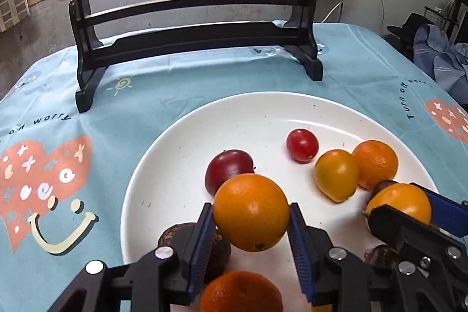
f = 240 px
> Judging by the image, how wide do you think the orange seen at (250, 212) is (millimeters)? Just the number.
35
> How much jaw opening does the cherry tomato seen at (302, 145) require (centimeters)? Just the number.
2.9
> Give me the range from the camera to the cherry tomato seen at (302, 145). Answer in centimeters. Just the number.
20.2
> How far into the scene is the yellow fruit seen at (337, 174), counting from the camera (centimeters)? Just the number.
17.1
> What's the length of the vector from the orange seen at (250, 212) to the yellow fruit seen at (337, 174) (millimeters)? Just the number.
98
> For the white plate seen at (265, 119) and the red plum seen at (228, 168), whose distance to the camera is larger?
white plate
